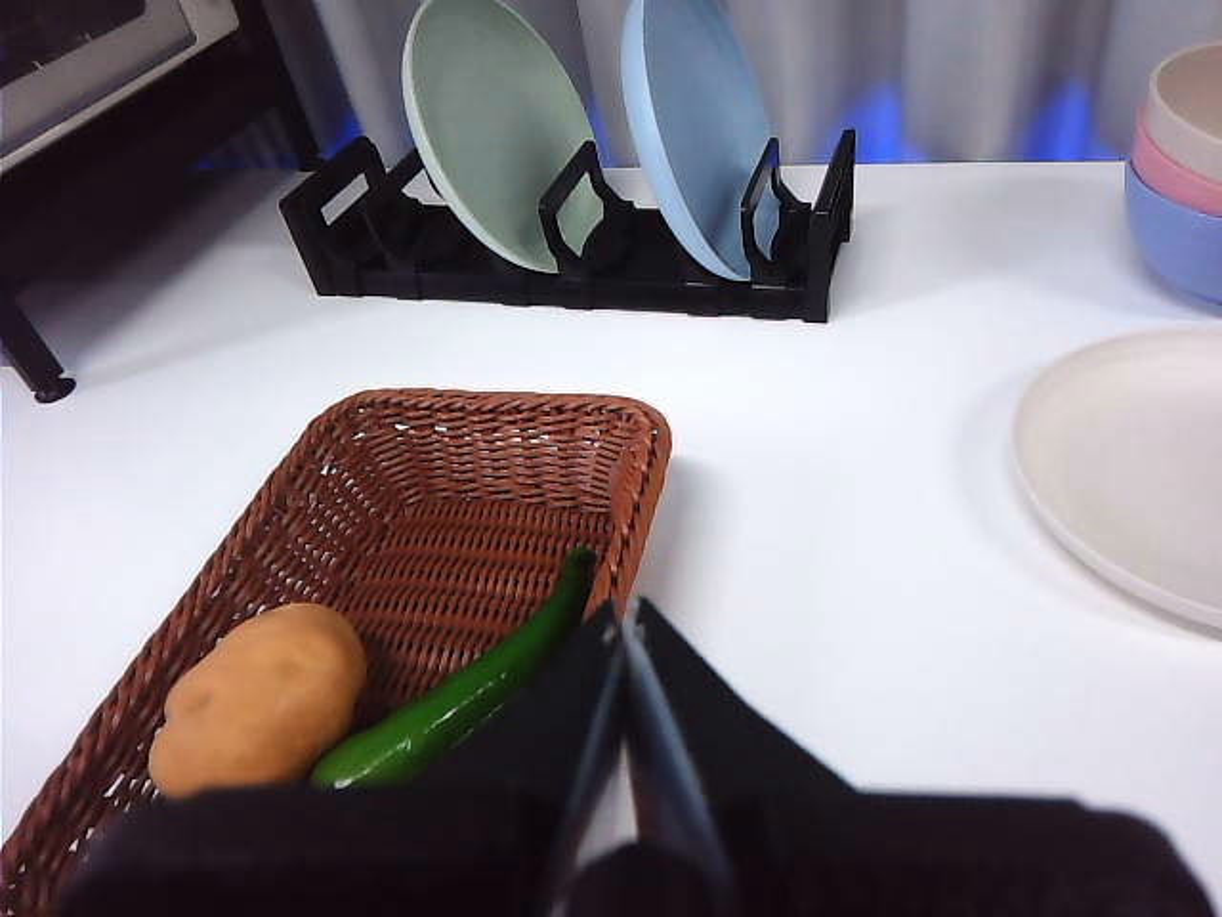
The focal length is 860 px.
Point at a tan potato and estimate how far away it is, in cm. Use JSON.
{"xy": [264, 702], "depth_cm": 33.3}
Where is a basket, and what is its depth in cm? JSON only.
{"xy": [422, 511], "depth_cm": 48.7}
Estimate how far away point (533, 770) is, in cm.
8.1
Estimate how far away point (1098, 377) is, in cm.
47.6
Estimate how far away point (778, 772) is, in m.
0.082
